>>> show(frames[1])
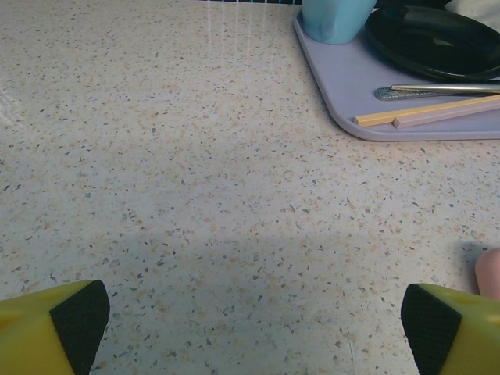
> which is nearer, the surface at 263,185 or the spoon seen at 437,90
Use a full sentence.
Between the spoon seen at 437,90 and the surface at 263,185, the nearer to the camera turns out to be the surface at 263,185.
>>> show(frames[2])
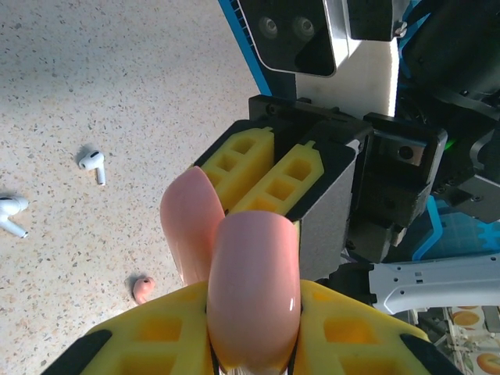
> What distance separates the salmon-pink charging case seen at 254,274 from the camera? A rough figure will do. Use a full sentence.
The salmon-pink charging case seen at 254,274 has a depth from the camera of 6 cm.
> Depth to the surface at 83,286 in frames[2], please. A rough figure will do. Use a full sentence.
Measured from the camera, the surface at 83,286 in frames[2] is 25 cm away.
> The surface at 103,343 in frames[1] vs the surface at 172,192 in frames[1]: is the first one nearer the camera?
yes
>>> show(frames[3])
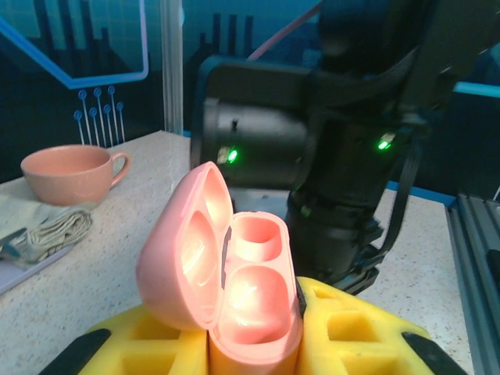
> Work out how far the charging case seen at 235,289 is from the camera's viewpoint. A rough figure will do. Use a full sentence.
The distance between the lens and the charging case seen at 235,289 is 8 cm.
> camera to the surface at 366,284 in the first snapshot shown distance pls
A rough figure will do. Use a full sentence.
From where the picture was taken, the surface at 366,284 in the first snapshot shown is about 17 cm away.
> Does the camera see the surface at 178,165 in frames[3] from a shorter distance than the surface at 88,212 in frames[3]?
no
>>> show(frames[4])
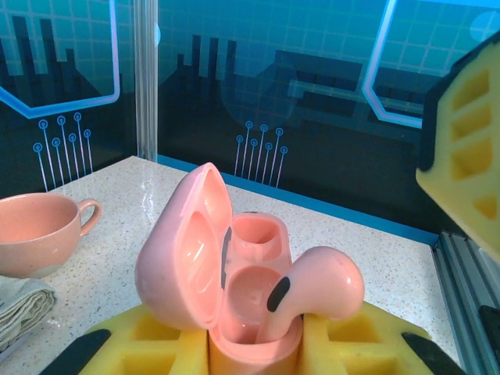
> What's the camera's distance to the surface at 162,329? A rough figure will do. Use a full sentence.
The surface at 162,329 sits 7 cm from the camera.
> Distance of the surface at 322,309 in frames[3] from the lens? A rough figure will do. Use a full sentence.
The surface at 322,309 in frames[3] is at a depth of 7 cm.
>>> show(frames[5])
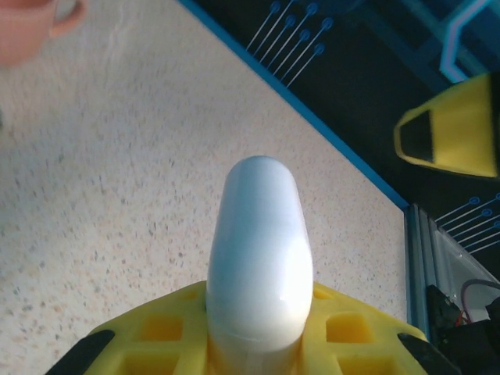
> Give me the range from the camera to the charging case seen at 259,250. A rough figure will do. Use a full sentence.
From where the picture was taken, the charging case seen at 259,250 is about 6 cm away.
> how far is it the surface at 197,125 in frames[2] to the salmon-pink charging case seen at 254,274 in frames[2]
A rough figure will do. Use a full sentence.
The distance from the surface at 197,125 in frames[2] to the salmon-pink charging case seen at 254,274 in frames[2] is 39 cm.
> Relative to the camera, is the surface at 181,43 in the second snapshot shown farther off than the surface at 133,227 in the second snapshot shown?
yes
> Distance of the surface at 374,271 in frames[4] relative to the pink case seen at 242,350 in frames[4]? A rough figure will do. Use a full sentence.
Going straight from the pink case seen at 242,350 in frames[4] to the surface at 374,271 in frames[4] covers 49 cm.
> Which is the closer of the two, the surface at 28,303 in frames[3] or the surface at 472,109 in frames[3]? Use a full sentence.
Measured from the camera, the closer of the surface at 28,303 in frames[3] and the surface at 472,109 in frames[3] is the surface at 28,303 in frames[3].
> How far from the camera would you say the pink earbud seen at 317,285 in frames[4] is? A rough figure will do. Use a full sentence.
The distance between the camera and the pink earbud seen at 317,285 in frames[4] comes out to 6 cm.
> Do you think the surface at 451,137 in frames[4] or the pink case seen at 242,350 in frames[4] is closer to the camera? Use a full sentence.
Of the surface at 451,137 in frames[4] and the pink case seen at 242,350 in frames[4], nearest the camera position is the pink case seen at 242,350 in frames[4].
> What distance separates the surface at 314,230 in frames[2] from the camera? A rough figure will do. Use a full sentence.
The camera sees the surface at 314,230 in frames[2] at a depth of 11 cm.
